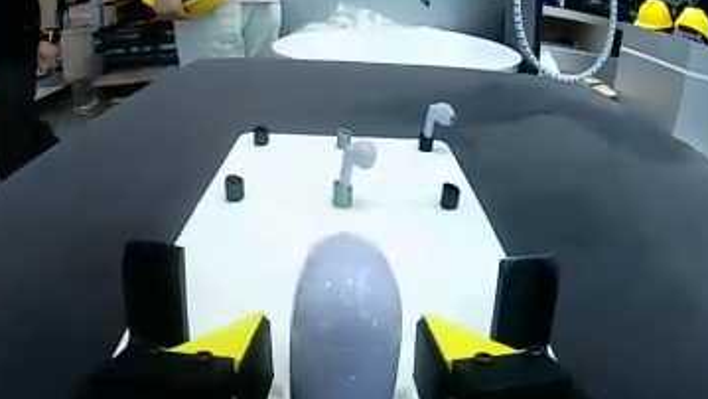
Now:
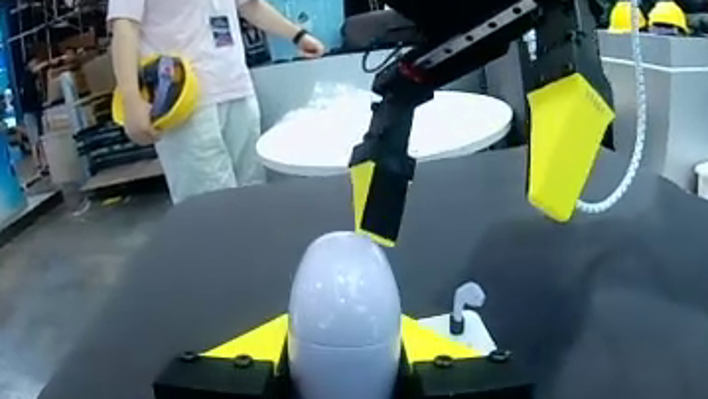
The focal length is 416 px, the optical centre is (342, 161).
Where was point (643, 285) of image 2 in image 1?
[612, 168]
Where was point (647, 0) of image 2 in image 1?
[678, 4]
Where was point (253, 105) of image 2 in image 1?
[276, 12]
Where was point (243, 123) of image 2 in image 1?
[264, 26]
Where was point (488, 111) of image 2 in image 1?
[498, 53]
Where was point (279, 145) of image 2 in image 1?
[294, 46]
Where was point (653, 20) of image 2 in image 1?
[679, 23]
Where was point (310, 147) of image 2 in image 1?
[323, 49]
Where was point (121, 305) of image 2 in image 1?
[122, 115]
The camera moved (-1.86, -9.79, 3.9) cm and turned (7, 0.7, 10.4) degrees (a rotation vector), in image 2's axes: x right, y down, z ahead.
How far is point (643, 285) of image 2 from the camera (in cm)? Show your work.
In image 1: (612, 168)
Lens distortion: too large to triangulate
Depth by eye ≈ 25.8 cm
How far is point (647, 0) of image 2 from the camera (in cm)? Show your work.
In image 1: (678, 4)
Lens distortion: too large to triangulate
Depth by eye ≈ 174.9 cm
